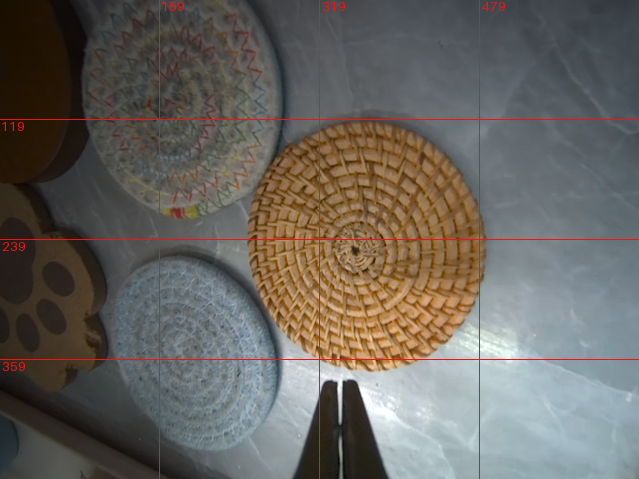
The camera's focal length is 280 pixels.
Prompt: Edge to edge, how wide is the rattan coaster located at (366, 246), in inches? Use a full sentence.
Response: For the rattan coaster located at (366, 246), the width is 4.2 inches.

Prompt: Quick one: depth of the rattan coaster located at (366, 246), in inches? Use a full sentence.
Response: By my estimate, the rattan coaster located at (366, 246) is 5.0 inches from the camera.

